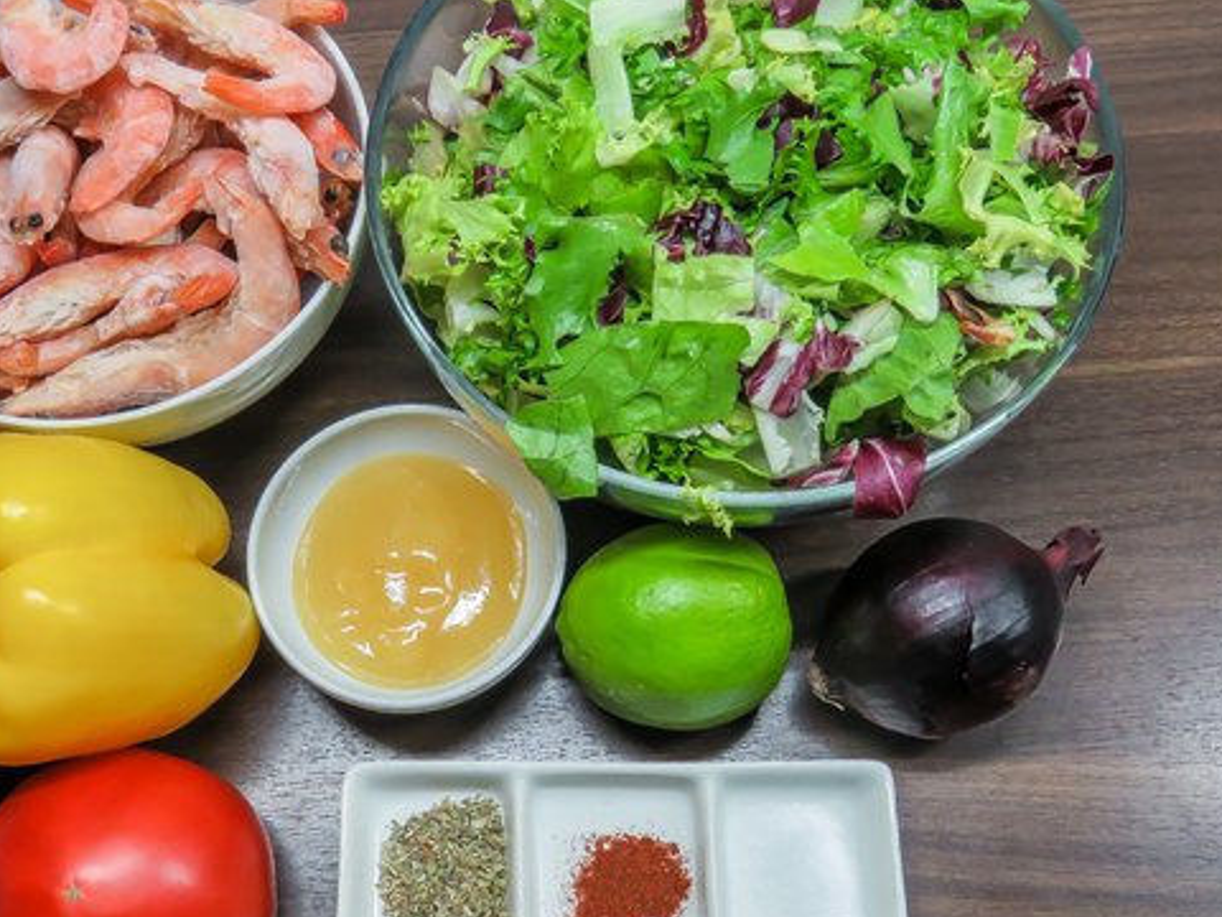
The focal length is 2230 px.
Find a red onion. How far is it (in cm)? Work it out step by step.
Position in the image: (945, 625)
Edge pixels: (813, 689), (1101, 548)
Size in pixels = √((1101 − 813)² + (689 − 548)²) = 321 px
Physical size ≈ 7.9 cm
Depth = focal length × physical size ÷ size in pixels = 2230 × 7.9 ÷ 321 = 54.9 cm
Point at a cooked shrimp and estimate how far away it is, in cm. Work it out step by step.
Position in the image: (194, 332)
Edge pixels: (11, 413), (283, 238)
Size in pixels = √((283 − 11)² + (413 − 238)²) = 323 px
Physical size ≈ 8.2 cm
Depth = focal length × physical size ÷ size in pixels = 2230 × 8.2 ÷ 323 = 56.6 cm
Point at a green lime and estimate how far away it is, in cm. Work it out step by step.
Position in the image: (675, 627)
Edge pixels: (556, 627), (790, 627)
Size in pixels = 790 − 556 = 234 px
Physical size ≈ 5.7 cm
Depth = focal length × physical size ÷ size in pixels = 2230 × 5.7 ÷ 234 = 54.3 cm
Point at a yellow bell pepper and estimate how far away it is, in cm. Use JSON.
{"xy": [42, 597], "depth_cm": 54.2}
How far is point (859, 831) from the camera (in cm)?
56.9
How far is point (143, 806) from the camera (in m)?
0.55
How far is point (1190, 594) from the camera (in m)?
0.58
